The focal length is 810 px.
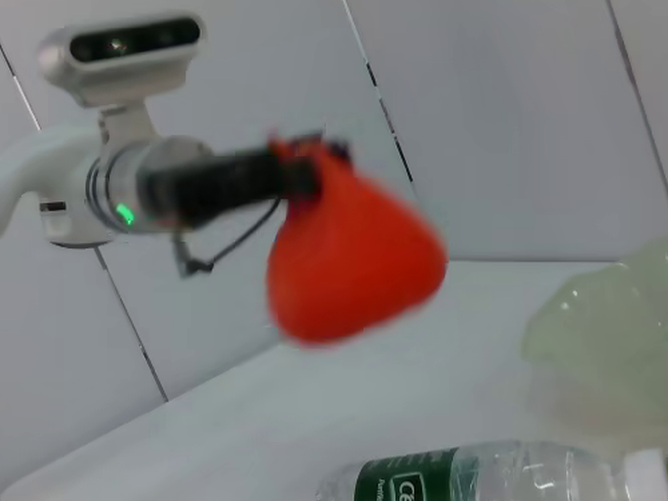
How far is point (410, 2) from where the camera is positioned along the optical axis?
908mm

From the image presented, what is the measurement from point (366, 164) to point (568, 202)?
30.1cm

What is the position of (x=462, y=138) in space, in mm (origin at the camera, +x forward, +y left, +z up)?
(922, -146, 127)

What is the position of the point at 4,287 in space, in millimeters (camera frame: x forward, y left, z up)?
(877, 355, -41)

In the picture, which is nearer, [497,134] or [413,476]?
[413,476]

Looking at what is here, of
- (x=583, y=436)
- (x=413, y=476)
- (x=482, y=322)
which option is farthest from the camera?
(x=482, y=322)

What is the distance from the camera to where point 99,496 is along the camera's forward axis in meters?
0.721

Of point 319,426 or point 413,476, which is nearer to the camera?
point 413,476

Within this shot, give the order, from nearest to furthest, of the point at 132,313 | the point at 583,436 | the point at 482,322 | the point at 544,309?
the point at 583,436, the point at 544,309, the point at 482,322, the point at 132,313

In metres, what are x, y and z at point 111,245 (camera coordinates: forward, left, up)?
(0.918, 0.252, 0.006)

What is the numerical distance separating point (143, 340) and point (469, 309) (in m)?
0.376

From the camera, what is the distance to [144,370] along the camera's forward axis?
3.074ft

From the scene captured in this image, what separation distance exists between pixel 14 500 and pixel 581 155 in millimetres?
647

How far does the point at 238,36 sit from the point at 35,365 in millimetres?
443

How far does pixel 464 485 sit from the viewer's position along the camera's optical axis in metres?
0.393

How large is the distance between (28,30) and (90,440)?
45.5cm

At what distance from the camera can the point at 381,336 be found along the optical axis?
86.4cm

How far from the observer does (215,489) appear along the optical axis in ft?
2.088

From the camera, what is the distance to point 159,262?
0.940 metres

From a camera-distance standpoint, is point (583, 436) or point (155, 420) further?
point (155, 420)

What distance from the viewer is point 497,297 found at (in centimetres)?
84.2

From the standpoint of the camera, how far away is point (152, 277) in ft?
3.075

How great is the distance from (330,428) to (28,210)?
1.428 feet
